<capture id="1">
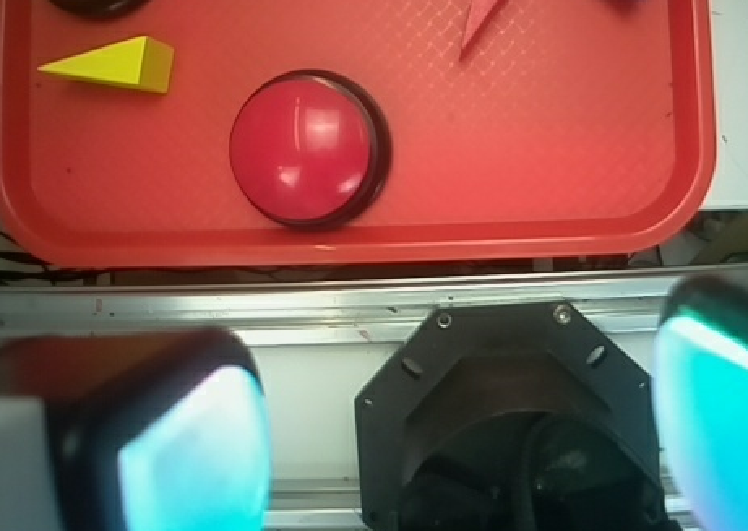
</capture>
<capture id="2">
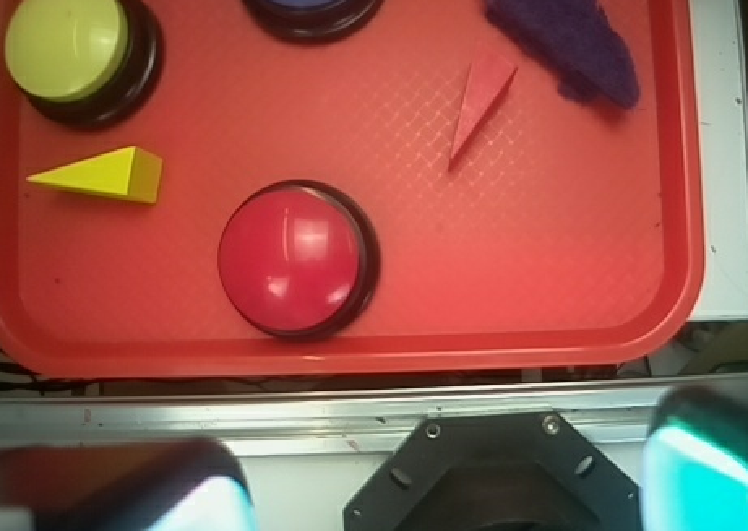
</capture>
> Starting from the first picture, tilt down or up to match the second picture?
Up
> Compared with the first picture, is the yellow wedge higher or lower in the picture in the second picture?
Lower
